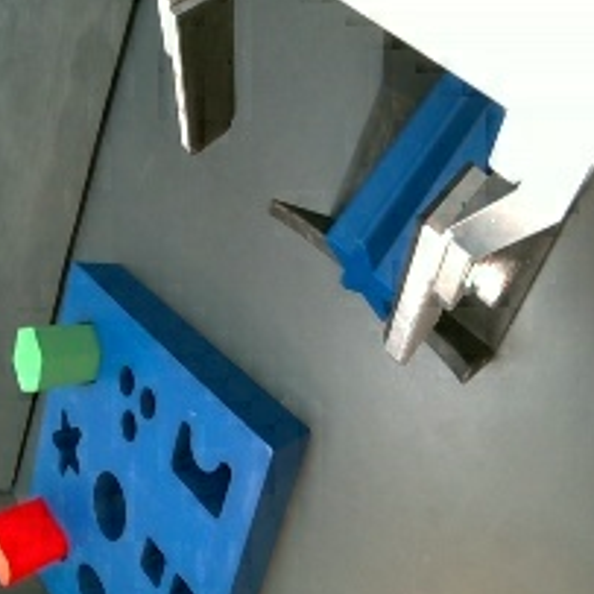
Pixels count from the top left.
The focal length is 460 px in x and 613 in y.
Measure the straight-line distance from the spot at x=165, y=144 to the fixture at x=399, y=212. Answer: 0.256 metres.
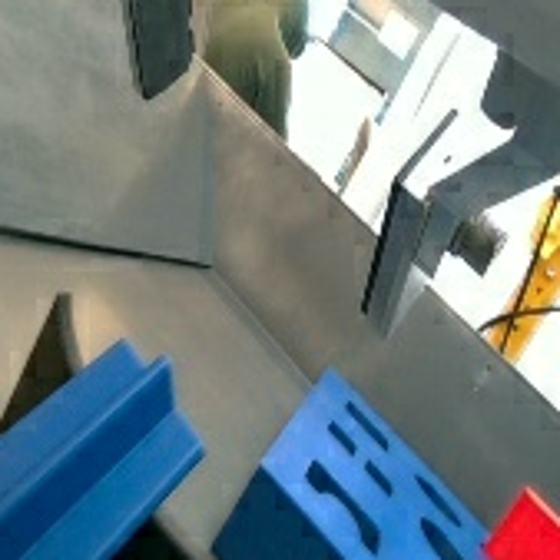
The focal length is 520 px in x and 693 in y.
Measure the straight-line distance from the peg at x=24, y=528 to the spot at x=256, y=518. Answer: 0.161 metres.
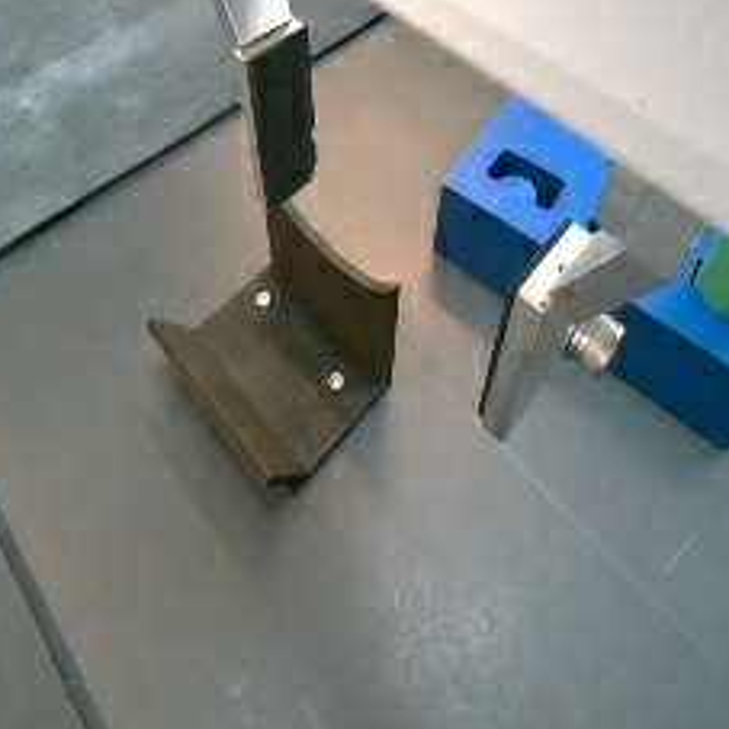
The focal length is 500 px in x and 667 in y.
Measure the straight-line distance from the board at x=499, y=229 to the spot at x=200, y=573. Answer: 0.257 metres.
